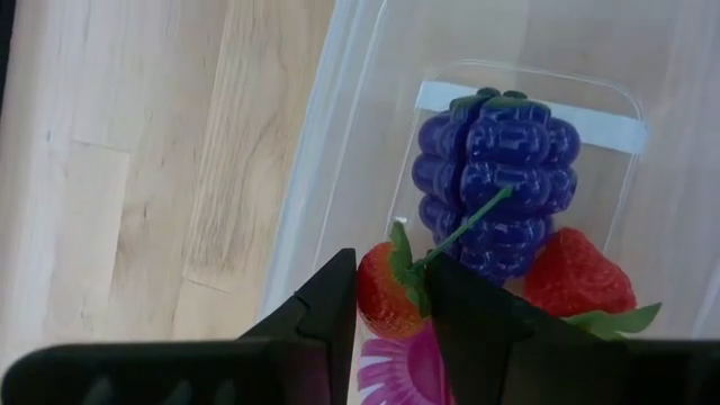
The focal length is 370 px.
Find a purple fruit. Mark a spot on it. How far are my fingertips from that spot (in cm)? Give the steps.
Where the fingertips would meet: pixel (396, 269), depth ≈ 11.0 cm
Purple fruit: pixel (511, 142), depth ≈ 9.5 cm
Ahead = object depth − fingertip depth = 9.5 − 11.0 = -1.5 cm
Right of the fingertips ≈ 2.9 cm
Down from the fingertips ≈ -3.6 cm
Distance = √(ahead² + right² + down²) = √((-1.5)² + 2.9² + (-3.6)²) = 4.9 cm
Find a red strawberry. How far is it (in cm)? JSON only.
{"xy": [576, 281], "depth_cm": 10.3}
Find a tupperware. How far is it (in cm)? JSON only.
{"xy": [586, 54], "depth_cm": 13.1}
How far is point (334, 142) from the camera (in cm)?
16.2
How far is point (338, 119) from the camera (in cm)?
16.1
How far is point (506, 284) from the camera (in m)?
0.109
